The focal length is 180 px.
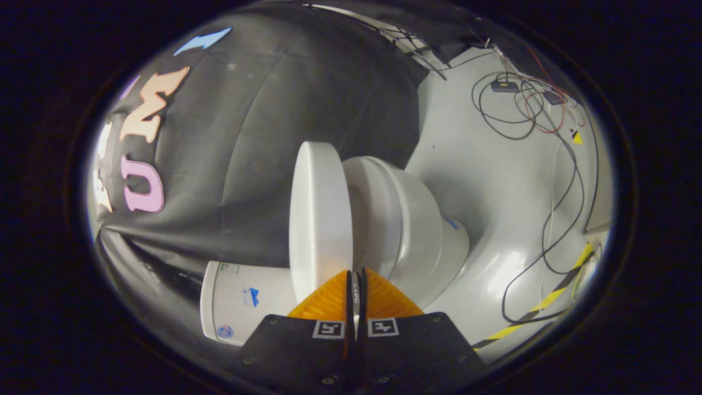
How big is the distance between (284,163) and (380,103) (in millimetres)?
459

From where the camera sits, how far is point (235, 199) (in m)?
0.608

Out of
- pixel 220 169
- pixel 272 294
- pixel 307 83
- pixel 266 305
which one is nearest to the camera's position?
pixel 266 305

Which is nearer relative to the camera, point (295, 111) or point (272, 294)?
point (272, 294)

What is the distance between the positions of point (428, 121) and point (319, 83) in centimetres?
49.0

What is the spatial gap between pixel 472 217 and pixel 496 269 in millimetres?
196

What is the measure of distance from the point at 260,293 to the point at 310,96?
0.730 meters

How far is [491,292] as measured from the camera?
292 mm

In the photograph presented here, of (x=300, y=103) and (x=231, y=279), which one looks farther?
(x=300, y=103)

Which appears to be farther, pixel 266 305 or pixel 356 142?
pixel 356 142

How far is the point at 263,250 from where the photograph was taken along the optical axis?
792mm

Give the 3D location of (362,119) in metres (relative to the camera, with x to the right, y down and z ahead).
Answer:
(0.028, -0.372, 0.619)

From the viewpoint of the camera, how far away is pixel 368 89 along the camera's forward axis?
555 mm

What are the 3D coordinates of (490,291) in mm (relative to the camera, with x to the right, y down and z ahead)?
(333, 244, 297)

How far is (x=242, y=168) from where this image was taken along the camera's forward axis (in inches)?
21.76

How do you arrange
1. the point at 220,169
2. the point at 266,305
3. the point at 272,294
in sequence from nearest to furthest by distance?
the point at 266,305, the point at 272,294, the point at 220,169

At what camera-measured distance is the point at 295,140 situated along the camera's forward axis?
57.4cm

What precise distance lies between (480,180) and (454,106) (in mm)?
380

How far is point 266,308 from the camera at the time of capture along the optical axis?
355mm

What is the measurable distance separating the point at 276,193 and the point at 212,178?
0.283m

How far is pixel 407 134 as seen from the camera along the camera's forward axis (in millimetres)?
719

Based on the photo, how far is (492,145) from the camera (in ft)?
1.334

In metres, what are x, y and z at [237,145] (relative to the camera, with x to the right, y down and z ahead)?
(-0.417, -0.239, 0.503)
